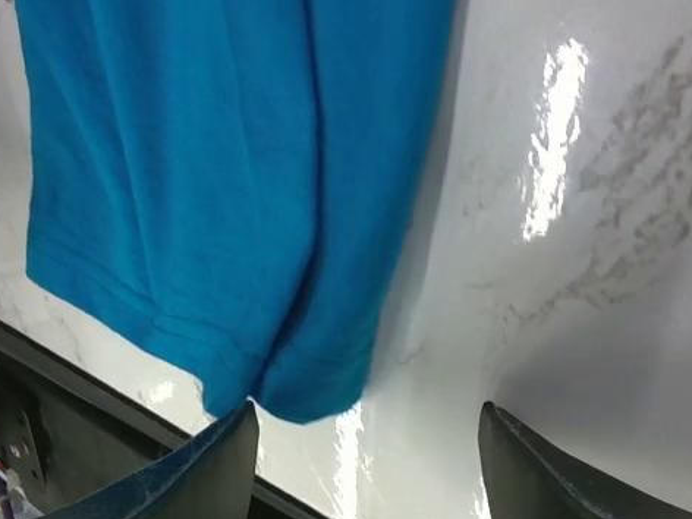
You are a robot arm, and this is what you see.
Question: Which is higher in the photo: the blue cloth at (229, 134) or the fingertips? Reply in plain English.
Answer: The blue cloth at (229, 134) is higher in the photo.

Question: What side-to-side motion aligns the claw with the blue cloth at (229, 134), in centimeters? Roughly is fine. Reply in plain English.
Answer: The TCP must translate sideways to align with the blue cloth at (229, 134), by 4 cm left.

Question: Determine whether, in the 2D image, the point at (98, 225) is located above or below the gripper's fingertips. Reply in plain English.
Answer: The point at (98, 225) appears above the gripper's fingertips in the 2D image.

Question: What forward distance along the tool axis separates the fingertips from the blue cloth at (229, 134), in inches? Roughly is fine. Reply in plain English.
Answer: Ignoring sideways offset, the blue cloth at (229, 134) is ahead of the fingertips along the gripper's pointing direction by 3 in.

